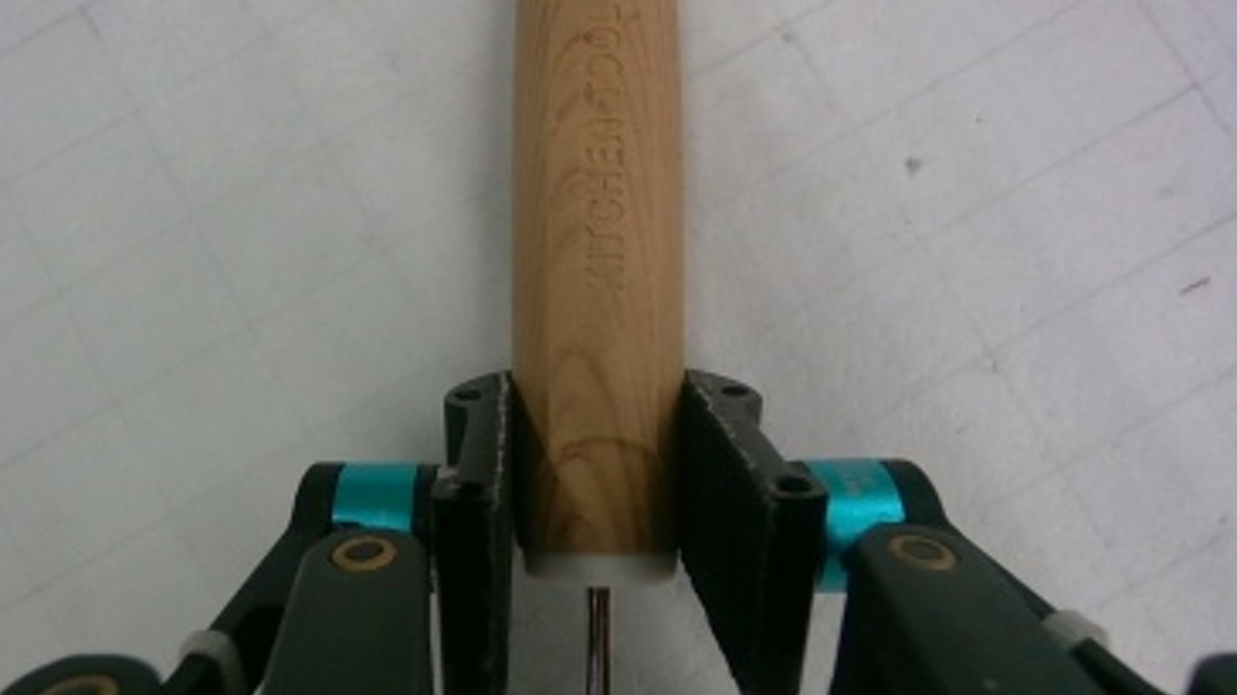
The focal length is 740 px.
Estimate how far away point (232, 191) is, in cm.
11.6
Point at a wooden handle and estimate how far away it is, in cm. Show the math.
Pixel: (594, 116)
Endpoints: (516, 291), (679, 291)
Span in pixels = 679 - 516 = 163 px
True span: about 2.0 cm
Depth = focal length * true span / span in pixels = 740 * 2.0 / 163 = 9.1 cm
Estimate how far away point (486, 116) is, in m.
0.12
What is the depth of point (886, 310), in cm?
11.1
